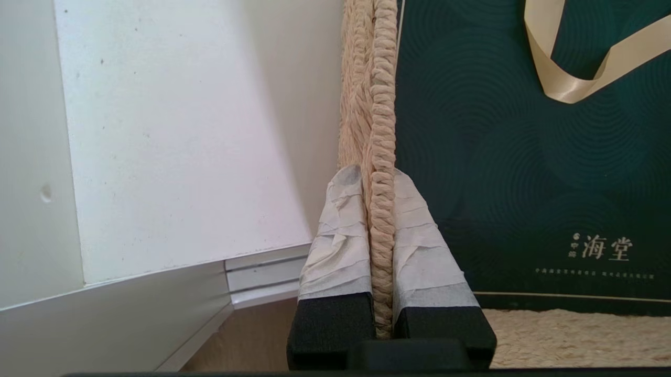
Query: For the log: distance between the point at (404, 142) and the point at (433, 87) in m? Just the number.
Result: 0.036
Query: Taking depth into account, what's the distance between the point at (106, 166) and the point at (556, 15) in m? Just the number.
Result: 0.292
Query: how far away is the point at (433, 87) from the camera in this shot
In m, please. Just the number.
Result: 0.201
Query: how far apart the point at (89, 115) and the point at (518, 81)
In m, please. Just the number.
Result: 0.272
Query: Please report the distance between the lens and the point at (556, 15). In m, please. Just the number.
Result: 0.199
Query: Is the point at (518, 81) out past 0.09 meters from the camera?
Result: Yep
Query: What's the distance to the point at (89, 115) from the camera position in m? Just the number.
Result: 0.223
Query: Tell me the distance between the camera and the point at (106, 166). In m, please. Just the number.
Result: 0.220
